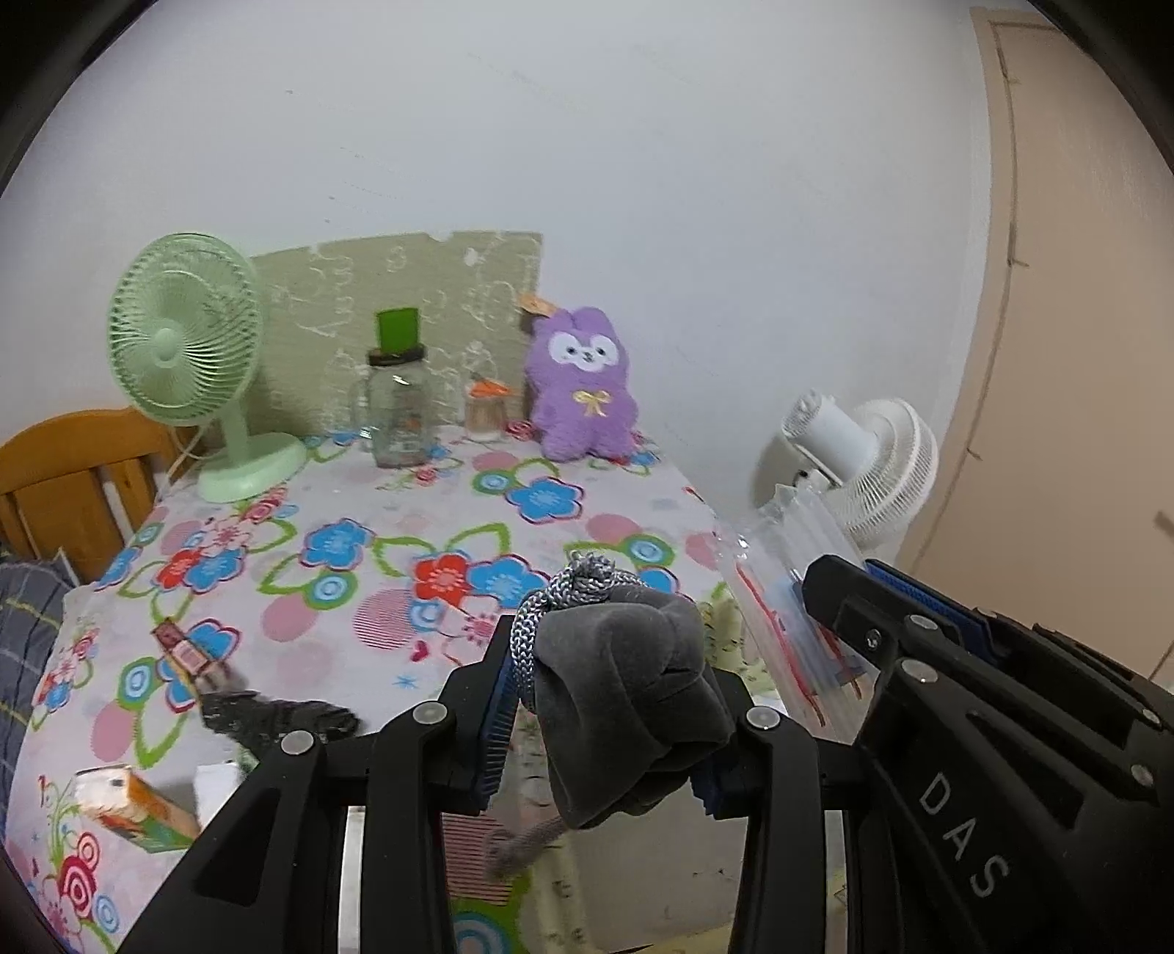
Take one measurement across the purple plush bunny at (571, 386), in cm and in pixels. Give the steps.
Actual span ≈ 11.8 cm
Edges: (536, 391), (627, 379)
Apparent span = √((627 - 536)² + (391 - 379)²) = 92 px
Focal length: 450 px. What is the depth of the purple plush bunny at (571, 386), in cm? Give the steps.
Distance = focal length × actual span / apparent span = 450 × 11.8 / 92 = 57.7 cm
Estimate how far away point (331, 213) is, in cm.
43.0
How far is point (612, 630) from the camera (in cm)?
7.4
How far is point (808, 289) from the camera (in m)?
0.664
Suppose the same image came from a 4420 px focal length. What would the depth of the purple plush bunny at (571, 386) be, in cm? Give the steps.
Distance = focal length × actual span / apparent span = 4420 × 11.8 / 92 = 566.9 cm
